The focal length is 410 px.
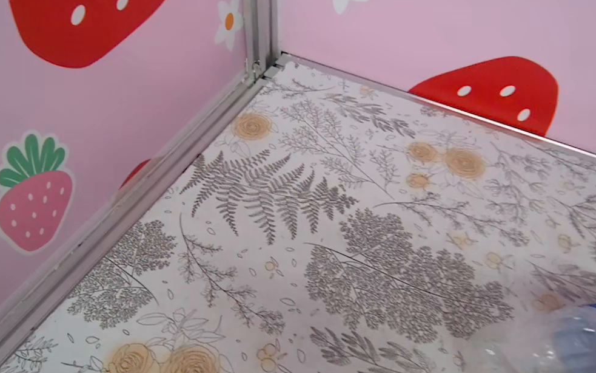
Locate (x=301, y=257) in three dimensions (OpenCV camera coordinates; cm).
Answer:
(0.3, 5.4, 32.5)

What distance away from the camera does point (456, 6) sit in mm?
422

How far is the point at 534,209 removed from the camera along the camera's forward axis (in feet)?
1.19

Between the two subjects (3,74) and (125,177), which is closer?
(3,74)

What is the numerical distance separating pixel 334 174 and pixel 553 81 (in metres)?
0.25

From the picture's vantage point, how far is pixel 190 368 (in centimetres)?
26.8

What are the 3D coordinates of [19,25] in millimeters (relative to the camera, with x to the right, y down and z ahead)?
(-184, -99, 273)

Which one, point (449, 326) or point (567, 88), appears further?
point (567, 88)

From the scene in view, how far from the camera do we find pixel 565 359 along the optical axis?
9.23 inches

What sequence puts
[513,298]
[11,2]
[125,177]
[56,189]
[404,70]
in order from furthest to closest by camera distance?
[404,70]
[125,177]
[56,189]
[513,298]
[11,2]

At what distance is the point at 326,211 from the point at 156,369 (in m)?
0.17

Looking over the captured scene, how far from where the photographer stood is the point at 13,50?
275 millimetres

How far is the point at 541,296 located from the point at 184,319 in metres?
0.27

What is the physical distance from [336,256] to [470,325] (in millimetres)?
109

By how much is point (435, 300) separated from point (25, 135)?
324 mm

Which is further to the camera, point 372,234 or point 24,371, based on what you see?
point 372,234

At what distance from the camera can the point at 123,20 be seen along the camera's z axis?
347 millimetres

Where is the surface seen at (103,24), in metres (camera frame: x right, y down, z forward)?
(-0.156, -0.121, 0.331)

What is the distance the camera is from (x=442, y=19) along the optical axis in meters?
0.43

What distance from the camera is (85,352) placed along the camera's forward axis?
0.27 meters

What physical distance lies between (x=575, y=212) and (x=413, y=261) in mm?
165

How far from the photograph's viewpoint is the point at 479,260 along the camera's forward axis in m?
0.33

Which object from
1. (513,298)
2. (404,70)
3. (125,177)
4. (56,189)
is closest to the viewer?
(513,298)
